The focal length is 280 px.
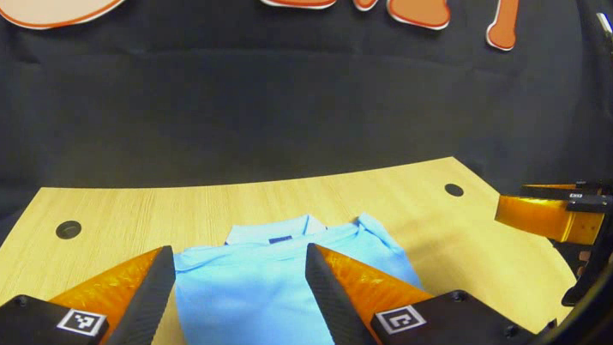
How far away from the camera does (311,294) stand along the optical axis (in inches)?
14.23

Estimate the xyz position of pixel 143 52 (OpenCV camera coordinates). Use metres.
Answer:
(-0.222, -0.189, 0.298)

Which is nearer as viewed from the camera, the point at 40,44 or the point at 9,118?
the point at 40,44

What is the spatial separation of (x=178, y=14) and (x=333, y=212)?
0.47 meters

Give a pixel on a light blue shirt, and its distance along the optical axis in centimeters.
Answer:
[252,302], 33.1 centimeters

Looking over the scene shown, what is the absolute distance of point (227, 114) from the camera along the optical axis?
0.42 m

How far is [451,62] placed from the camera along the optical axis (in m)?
0.48

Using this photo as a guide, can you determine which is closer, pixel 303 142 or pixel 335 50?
pixel 335 50

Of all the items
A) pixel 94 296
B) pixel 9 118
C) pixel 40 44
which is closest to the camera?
pixel 94 296

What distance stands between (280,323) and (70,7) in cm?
56.2

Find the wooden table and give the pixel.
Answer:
(462,233)

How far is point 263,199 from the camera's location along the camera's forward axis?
1.793ft

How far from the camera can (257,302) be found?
332 mm

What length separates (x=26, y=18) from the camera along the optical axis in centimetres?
16.7

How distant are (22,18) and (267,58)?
400mm

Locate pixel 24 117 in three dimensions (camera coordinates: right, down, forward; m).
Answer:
(-0.487, -0.092, 0.279)

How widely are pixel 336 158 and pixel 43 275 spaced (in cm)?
61.8

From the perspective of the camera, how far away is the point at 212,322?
0.958 ft

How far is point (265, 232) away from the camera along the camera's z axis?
45.9cm
